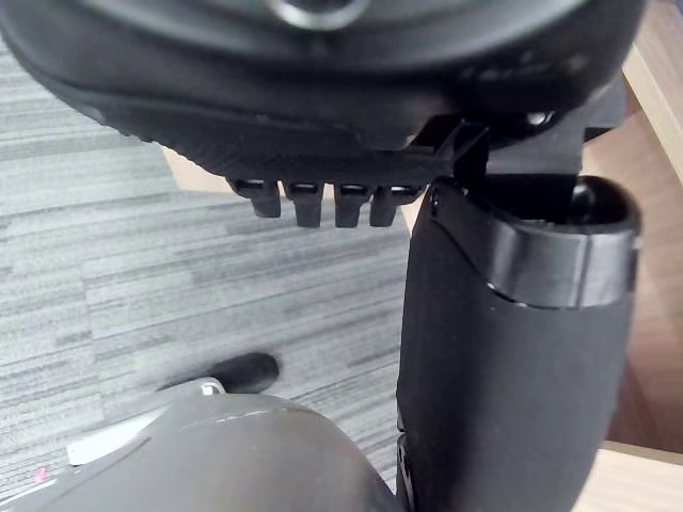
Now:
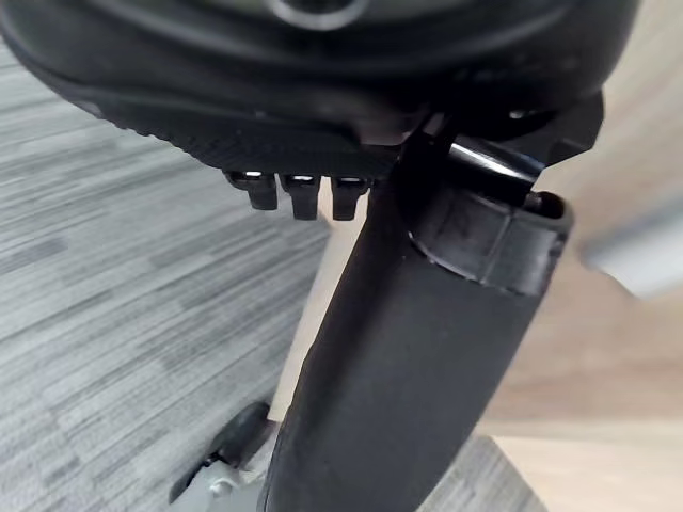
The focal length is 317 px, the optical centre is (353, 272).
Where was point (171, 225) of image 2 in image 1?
hidden
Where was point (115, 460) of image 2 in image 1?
[121, 347]
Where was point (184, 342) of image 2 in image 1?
[217, 264]
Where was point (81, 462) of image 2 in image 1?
[92, 336]
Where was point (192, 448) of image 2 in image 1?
[190, 364]
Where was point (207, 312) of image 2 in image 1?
[248, 243]
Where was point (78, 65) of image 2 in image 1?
on the gripper
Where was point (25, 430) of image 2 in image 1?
[56, 291]
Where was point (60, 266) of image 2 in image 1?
[136, 158]
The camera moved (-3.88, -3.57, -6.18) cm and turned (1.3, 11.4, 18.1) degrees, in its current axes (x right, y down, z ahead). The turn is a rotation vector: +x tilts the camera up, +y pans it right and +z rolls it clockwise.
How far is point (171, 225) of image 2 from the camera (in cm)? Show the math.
In image 1: hidden, so can't triangulate
Depth ~ 66.5 cm
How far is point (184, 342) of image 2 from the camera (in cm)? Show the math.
In image 1: (217, 264)
Lens distortion: small
Without the rotation = (217, 264) rotated by (-1.3, -11.4, -18.1) degrees = (141, 329)
Parallax in x = 141 - 184 = -43 px
Pixels from centre = 141 - 353 = -212 px
Depth = (focal length * move right - pixels from centre * move ahead) / parallax = (317 * (-3.88) - (-212) * (-6.18)) / (-43) = (-1229.96 - 1310.16) / (-43) = -2540.12 / (-43) = 59.1 cm
